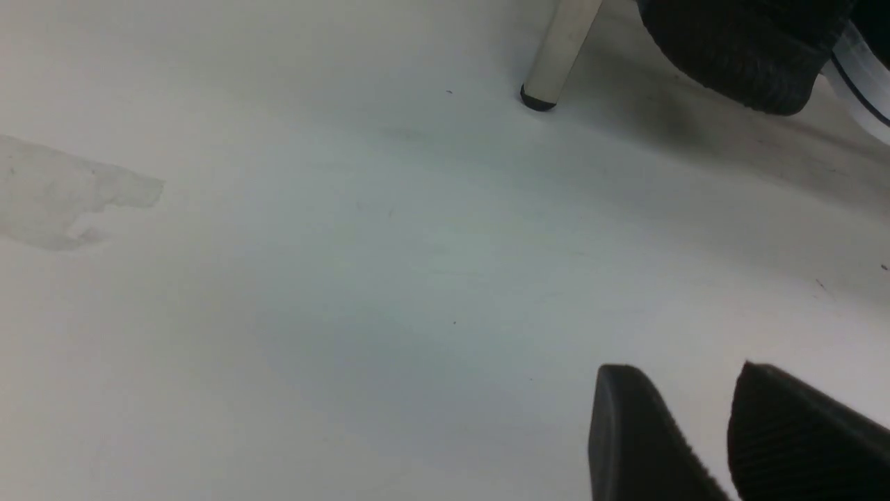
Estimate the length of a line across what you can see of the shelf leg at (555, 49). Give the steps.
Real size ≈ 2.0 cm
Endpoints: (540, 42), (575, 58)
Apparent size = √((575 - 540)² + (58 - 42)²) = 38 px
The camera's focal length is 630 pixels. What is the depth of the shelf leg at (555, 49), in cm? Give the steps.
Distance = focal length · real size / apparent size = 630 · 2.0 / 38 = 33.2 cm
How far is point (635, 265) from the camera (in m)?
0.293
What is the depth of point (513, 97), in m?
0.356
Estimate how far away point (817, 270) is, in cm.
33.1
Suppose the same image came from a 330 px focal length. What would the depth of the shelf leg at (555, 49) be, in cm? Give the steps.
Distance = focal length · real size / apparent size = 330 · 2.0 / 38 = 17.4 cm
